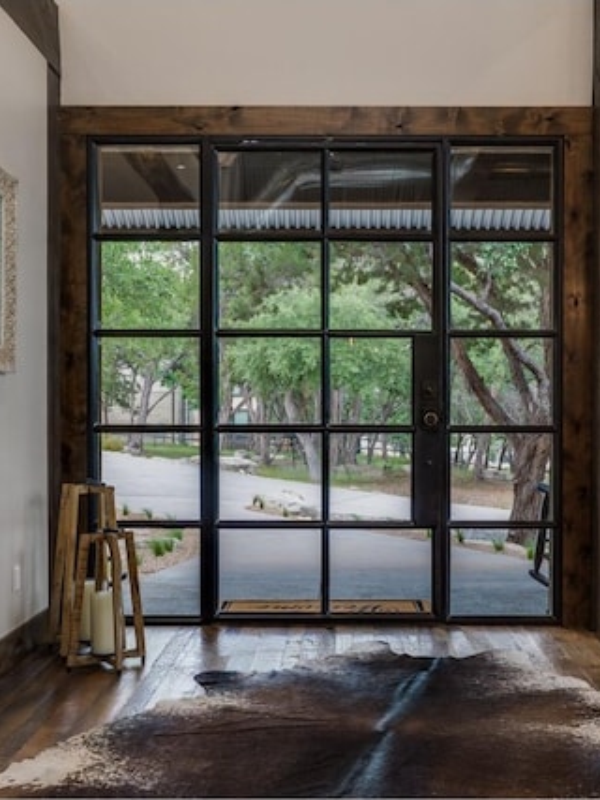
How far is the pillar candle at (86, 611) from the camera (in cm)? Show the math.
Endpoints: (89, 580), (84, 642)
True span ≈ 25.2 cm
Span in pixels = √((89 − 84)² + (642 − 580)²) = 62 px
Focal length ≈ 860 px
Depth = focal length × true span ÷ span in pixels = 860 × 25.2 ÷ 62 = 349.5 cm
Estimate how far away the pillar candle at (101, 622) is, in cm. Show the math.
Endpoints: (103, 589), (104, 656)
True span ≈ 26.8 cm
Span in pixels = √((104 − 103)² + (656 − 589)²) = 67 px
Depth = focal length × true span ÷ span in pixels = 860 × 26.8 ÷ 67 = 344.0 cm
